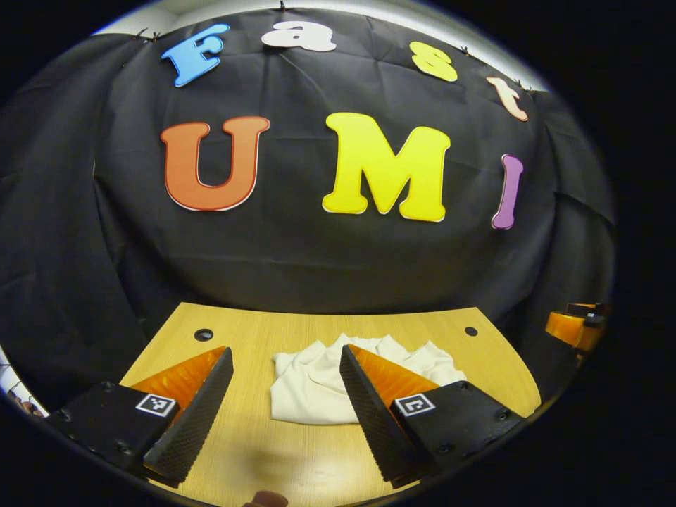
Measured point to point, the wooden table at (x=258, y=337) and the cream garment at (x=314, y=384) are 26.0 cm apart.
The camera's distance to the cream garment at (x=314, y=384) comes out to 39.2 cm.
The distance between the lens and point (x=329, y=174) is 64.5 cm.
The image puts the wooden table at (x=258, y=337) at a depth of 57.2 cm.
Of point (x=157, y=303) and point (x=216, y=97), the one in front from the camera's view is point (x=216, y=97).
From where the picture was taken, point (x=389, y=353) is about 53.0 cm away.
Checking point (x=174, y=389) against point (x=289, y=109), the farther from the camera turns out to be point (x=289, y=109).
From the lens, point (x=162, y=305) is about 64.6 cm away.
